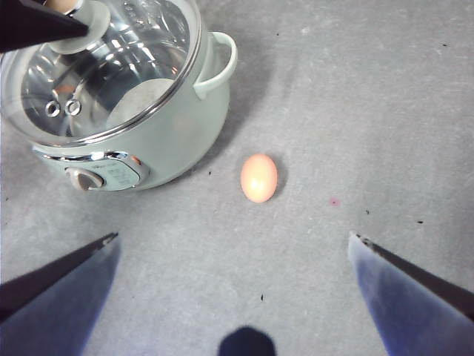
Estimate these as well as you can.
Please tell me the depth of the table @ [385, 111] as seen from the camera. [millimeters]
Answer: about 409 mm
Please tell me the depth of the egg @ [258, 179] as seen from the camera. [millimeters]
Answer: about 371 mm
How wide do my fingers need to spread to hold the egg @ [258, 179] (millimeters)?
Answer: about 43 mm
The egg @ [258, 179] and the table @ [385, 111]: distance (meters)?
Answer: about 0.181 m
